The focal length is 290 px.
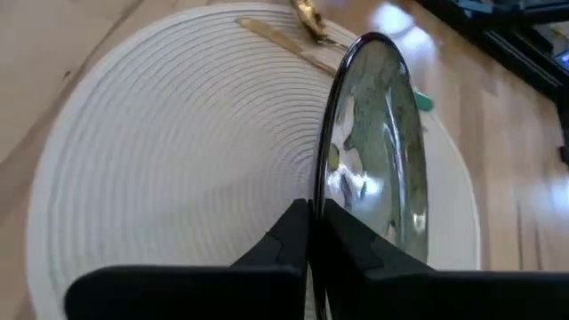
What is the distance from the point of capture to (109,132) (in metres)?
0.172

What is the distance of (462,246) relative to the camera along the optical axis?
26.8cm

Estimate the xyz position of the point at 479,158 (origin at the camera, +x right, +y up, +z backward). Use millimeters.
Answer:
(226, 6, -334)

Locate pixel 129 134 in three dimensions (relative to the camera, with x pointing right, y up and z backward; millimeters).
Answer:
(-97, 18, -176)

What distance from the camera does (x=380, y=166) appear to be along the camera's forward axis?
164 mm

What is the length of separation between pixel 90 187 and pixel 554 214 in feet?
1.665

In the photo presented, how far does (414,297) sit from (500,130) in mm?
433

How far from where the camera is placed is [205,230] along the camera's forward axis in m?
0.176

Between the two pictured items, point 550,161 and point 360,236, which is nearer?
point 360,236

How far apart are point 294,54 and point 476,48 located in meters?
0.322

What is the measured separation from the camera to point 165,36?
0.680 feet

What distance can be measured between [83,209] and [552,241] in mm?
483

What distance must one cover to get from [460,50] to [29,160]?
472 mm

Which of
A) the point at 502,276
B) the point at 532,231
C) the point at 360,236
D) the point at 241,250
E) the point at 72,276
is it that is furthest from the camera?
the point at 532,231

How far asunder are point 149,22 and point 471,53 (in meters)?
0.416

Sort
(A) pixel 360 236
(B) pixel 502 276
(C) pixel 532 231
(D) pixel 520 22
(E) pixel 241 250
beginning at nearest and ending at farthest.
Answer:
(B) pixel 502 276 → (A) pixel 360 236 → (E) pixel 241 250 → (C) pixel 532 231 → (D) pixel 520 22

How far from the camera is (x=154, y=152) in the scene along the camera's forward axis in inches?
7.00

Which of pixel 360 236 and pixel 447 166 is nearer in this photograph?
pixel 360 236

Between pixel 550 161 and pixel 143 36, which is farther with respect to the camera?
pixel 550 161

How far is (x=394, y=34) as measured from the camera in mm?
336

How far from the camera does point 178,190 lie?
0.579ft

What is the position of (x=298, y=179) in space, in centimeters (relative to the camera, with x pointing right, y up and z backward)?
(0.8, -1.2, -21.4)

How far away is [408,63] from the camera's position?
1.079 ft
